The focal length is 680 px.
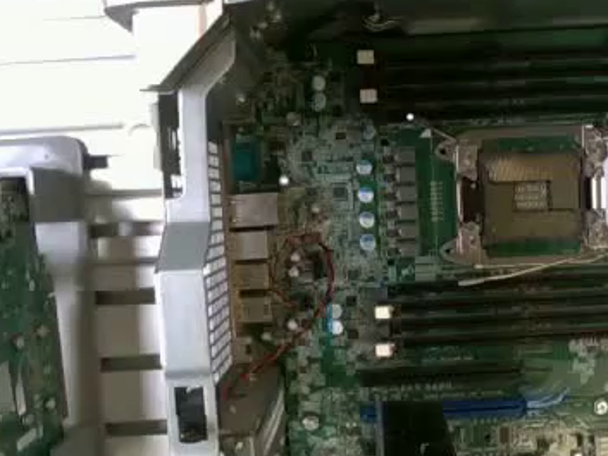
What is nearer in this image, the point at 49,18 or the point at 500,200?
the point at 500,200

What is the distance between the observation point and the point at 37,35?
0.408 m

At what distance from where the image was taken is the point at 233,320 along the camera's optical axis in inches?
13.77

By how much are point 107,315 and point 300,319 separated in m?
0.118

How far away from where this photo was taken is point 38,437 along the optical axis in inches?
14.27

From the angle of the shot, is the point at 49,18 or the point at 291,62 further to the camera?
the point at 49,18

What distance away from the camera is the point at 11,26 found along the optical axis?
40.9cm

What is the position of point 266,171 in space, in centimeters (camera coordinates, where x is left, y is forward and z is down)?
(2.0, 37.5, -3.1)

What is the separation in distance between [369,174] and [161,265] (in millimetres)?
169

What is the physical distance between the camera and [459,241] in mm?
366

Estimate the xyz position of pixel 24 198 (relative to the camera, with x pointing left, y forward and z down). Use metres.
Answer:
(0.145, 0.365, -0.015)

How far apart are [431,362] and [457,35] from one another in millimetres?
181

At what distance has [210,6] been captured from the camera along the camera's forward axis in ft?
0.750

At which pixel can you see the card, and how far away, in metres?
(19,338), 0.351 metres

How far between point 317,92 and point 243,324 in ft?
0.433

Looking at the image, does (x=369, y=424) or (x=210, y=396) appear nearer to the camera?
(x=210, y=396)

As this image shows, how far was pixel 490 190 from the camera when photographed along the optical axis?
0.366 m

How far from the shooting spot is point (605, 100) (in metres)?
0.358
